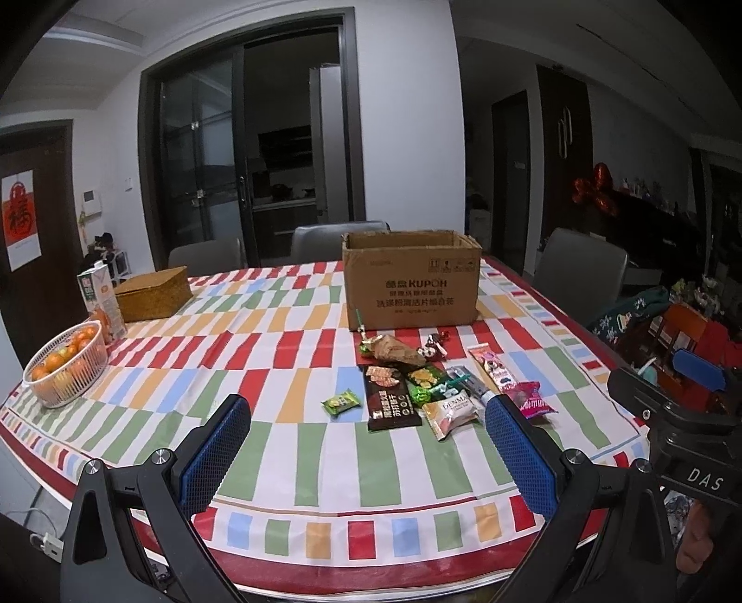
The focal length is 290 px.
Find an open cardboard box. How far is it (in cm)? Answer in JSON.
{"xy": [411, 283], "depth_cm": 47.0}
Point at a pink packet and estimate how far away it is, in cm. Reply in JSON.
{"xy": [534, 400], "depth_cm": 28.7}
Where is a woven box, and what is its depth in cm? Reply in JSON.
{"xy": [153, 292], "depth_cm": 58.5}
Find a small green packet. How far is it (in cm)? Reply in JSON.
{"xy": [341, 402], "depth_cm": 33.9}
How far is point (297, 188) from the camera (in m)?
3.555
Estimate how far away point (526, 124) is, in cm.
219.6
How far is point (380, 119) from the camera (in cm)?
133.0
